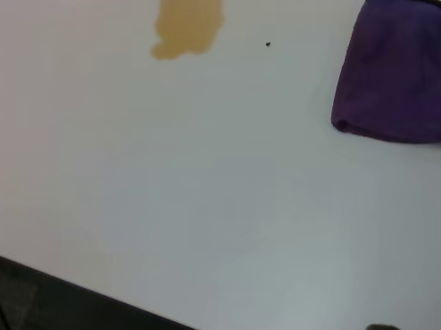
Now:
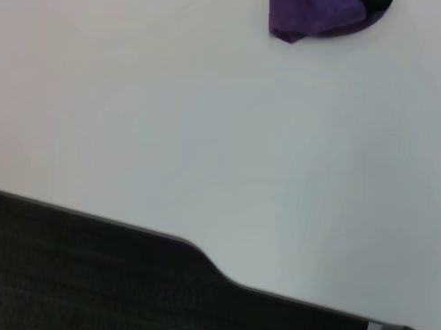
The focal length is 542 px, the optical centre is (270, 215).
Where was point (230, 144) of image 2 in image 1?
[300, 235]
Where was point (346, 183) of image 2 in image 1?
[431, 290]
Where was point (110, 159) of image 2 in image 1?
[171, 245]
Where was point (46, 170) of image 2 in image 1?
[107, 254]
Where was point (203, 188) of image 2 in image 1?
[266, 284]
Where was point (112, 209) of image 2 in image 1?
[169, 301]
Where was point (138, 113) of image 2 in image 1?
[203, 194]
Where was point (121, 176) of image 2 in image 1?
[182, 264]
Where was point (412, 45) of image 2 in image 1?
out of view
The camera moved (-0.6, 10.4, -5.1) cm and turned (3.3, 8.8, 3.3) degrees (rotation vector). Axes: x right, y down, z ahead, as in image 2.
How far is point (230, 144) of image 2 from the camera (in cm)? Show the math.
Match in image 1: (300, 235)
Lens distortion: small
Without the rotation = (300, 235) rotated by (-3.3, -8.8, -3.3) degrees = (219, 267)
Disparity in y = 267 - 144 = 123 px
Pixels from centre = 267 - 215 = 52 px
Depth = (focal length * move down - pixels from centre * move ahead) / disparity = (542 * 10.4 - 52 * (-5.1)) / 123 = (5636.8 - (-265.2)) / 123 = 5902 / 123 = 48.0 cm
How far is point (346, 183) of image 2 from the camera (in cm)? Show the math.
Match in image 1: (431, 290)
Lens distortion: small
Without the rotation = (431, 290) rotated by (-3.3, -8.8, -3.3) degrees = (350, 312)
Disparity in y = 312 - 183 = 129 px
Pixels from centre = 312 - 215 = 97 px
Depth = (focal length * move down - pixels from centre * move ahead) / disparity = (542 * 10.4 - 97 * (-5.1)) / 129 = (5636.8 - (-494.7)) / 129 = 6131.5 / 129 = 47.5 cm
